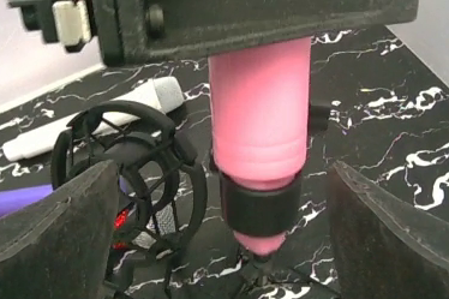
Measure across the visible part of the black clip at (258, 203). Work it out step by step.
Physical size ≈ 2.7 cm
Edge pixels: (221, 203), (297, 205)
Apparent size = √((297 − 221)² + (205 − 203)²) = 76 px
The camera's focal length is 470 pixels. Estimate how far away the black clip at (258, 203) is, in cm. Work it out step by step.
Distance = focal length × physical size / apparent size = 470 × 2.7 / 76 = 16.7 cm
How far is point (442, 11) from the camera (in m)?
0.551
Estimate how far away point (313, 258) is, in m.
0.487
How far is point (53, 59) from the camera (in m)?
0.700
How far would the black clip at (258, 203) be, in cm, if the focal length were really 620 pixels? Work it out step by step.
Distance = focal length × physical size / apparent size = 620 × 2.7 / 76 = 22.0 cm
